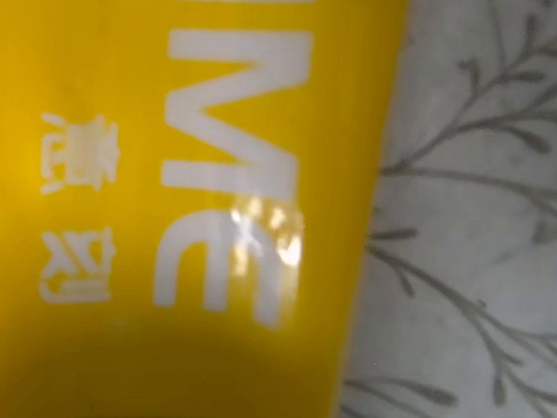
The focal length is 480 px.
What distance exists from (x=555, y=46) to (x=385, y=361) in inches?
2.30

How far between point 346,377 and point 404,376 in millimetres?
11

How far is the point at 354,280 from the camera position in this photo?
0.324ft

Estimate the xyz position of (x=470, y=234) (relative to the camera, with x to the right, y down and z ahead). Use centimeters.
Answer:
(3.1, 0.4, 10.2)

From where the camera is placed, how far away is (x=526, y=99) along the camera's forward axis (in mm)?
97

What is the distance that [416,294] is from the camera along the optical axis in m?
0.103

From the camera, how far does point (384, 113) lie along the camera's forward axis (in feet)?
0.300

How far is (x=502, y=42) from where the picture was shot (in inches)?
3.66

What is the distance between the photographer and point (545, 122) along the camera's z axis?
0.098 meters

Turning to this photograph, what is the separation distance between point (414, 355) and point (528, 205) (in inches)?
1.27

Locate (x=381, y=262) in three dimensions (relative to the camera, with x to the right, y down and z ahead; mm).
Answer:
(17, 9, 100)

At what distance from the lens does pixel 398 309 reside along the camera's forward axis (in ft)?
0.338

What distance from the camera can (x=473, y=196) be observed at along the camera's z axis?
100 millimetres

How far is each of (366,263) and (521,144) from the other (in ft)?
0.103

